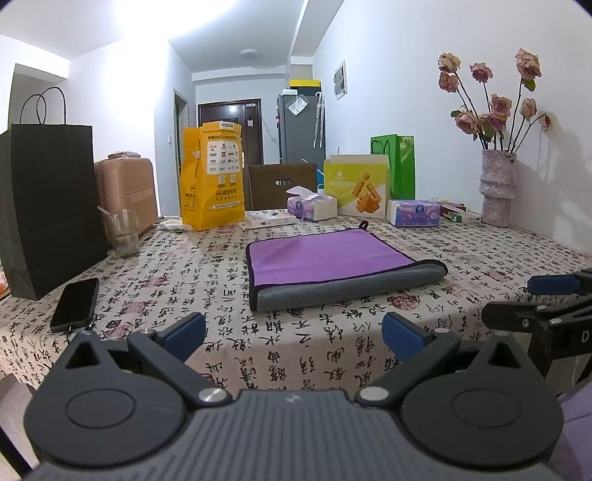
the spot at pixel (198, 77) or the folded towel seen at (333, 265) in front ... the folded towel seen at (333, 265)
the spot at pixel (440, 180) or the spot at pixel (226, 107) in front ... the spot at pixel (440, 180)
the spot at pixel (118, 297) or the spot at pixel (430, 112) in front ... the spot at pixel (118, 297)
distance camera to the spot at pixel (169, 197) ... 3.2 m
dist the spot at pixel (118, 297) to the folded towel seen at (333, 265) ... 0.4 m
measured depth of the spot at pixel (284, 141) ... 3.3 m
